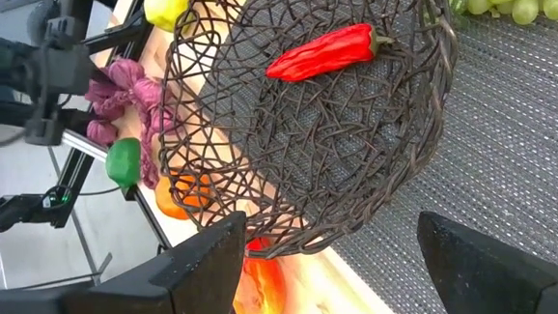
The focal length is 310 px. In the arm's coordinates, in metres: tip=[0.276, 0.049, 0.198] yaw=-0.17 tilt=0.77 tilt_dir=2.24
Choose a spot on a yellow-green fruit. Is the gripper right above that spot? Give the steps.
Yellow-green fruit: pixel (524, 14)
Spot straight below the gripper: (455, 215)
Error right in the picture ≈ 0.062 m
Error up in the picture ≈ 0.153 m
Picture right, in the arm's axes = (cos(yaw), sin(yaw)) = (cos(-0.17), sin(-0.17)) = (0.986, -0.169)
Picture up, in the arm's axes = (-sin(yaw), cos(yaw)) = (0.169, 0.986)
Move = error right * picture right + error up * picture up = 0.062 * (0.986, -0.169) + 0.153 * (0.169, 0.986) = (0.087, 0.140) m
New position = tip + move = (0.276, 0.049) + (0.087, 0.140) = (0.363, 0.189) m
Length of the move = sqrt(0.087^2 + 0.140^2) = 0.165 m
Lined up (within 0.02 m)? 0.165 >= 0.02, so no
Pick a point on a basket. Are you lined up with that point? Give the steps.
Basket: pixel (305, 148)
Spot straight below the gripper: (455, 215)
Error right in the picture ≈ -0.157 m
Error up in the picture ≈ 0.077 m
Picture right, in the arm's axes = (cos(yaw), sin(yaw)) = (cos(-0.17), sin(-0.17)) = (0.986, -0.169)
Picture up, in the arm's axes = (-sin(yaw), cos(yaw)) = (0.169, 0.986)
Move = error right * picture right + error up * picture up = -0.157 * (0.986, -0.169) + 0.077 * (0.169, 0.986) = (-0.142, 0.102) m
New position = tip + move = (0.276, 0.049) + (-0.142, 0.102) = (0.134, 0.151) m
Length of the move = sqrt((-0.142)^2 + 0.102^2) = 0.175 m
Lined up (within 0.02 m)? 0.175 >= 0.02, so no
